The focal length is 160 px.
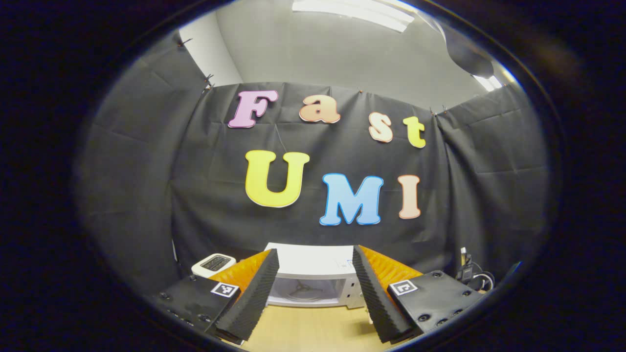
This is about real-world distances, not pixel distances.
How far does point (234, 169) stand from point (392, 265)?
856 mm

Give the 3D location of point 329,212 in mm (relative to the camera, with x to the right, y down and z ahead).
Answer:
(80, 202, 805)

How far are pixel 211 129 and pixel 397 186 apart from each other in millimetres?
1242

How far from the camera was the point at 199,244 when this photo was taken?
0.66 metres

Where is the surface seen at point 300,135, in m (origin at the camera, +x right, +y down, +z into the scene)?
(-0.081, -0.287, 0.864)

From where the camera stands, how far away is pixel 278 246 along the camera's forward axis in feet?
2.05

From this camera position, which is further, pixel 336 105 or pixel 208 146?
pixel 336 105

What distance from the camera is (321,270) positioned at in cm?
44.2

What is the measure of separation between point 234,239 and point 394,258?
94.3 cm

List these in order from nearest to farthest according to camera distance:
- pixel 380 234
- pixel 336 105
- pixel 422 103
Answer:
pixel 380 234 < pixel 336 105 < pixel 422 103

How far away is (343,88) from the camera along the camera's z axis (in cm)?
95.2

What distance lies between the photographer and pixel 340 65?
5.263 ft

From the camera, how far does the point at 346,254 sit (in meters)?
0.57

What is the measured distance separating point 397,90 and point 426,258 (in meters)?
2.49

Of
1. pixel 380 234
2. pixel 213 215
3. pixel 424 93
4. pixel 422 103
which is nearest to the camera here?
pixel 213 215

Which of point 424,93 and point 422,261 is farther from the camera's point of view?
point 424,93

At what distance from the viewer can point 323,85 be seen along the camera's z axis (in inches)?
37.24

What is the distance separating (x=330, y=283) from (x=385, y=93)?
2.70m

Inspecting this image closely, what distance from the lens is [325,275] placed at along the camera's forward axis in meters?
0.41

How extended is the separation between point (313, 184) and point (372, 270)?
0.73 metres

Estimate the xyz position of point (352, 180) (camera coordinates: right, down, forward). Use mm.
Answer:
(214, 6, 848)

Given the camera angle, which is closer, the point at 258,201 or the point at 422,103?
the point at 258,201

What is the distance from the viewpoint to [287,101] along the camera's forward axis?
90.0cm
